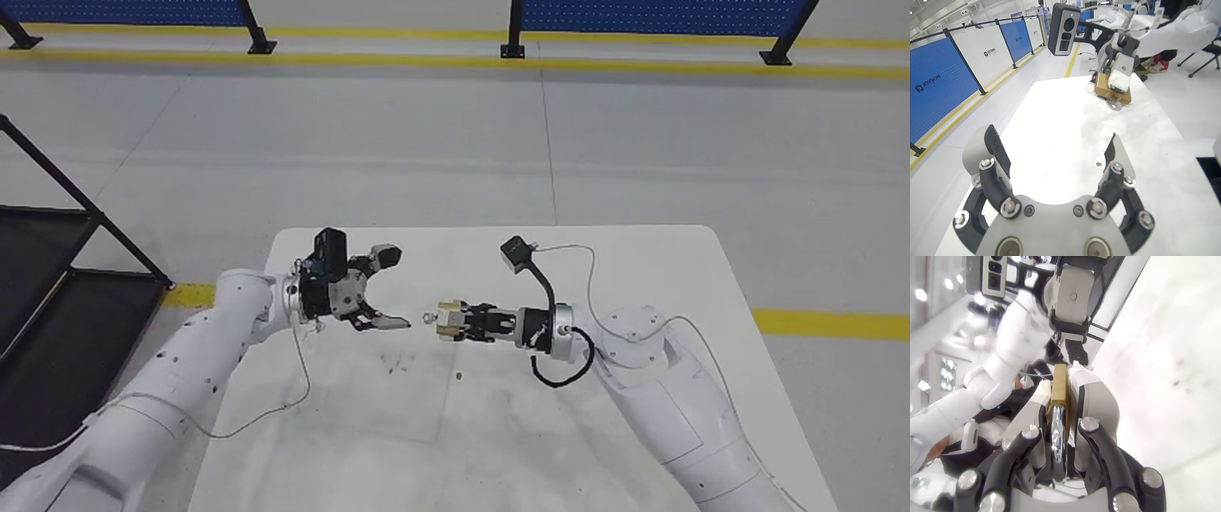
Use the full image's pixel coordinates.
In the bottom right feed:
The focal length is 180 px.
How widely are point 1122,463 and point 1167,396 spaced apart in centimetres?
26.2

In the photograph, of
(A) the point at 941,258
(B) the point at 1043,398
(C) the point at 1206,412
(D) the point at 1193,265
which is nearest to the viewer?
(B) the point at 1043,398

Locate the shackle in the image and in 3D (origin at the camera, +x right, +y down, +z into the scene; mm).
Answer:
[1057, 439], at (-4, 27, 86)

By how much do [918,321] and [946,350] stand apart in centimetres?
86.6

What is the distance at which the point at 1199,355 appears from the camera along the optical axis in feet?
0.833

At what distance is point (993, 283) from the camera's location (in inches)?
7.61

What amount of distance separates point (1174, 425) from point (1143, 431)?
0.063 meters

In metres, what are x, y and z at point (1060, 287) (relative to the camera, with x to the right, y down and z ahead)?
(-0.006, -0.107, 0.195)

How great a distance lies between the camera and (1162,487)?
6.8 centimetres

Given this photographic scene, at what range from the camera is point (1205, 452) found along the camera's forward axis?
0.708 feet

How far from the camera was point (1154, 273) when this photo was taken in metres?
0.396

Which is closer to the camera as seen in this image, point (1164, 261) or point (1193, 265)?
point (1193, 265)

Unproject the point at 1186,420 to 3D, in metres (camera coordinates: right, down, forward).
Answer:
(0.174, 0.052, 0.250)

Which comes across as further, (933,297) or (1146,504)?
(933,297)

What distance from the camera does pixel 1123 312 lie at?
48.3cm

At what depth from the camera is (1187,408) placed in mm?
253

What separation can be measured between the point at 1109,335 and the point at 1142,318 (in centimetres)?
13.2

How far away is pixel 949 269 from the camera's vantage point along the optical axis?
14.054 feet
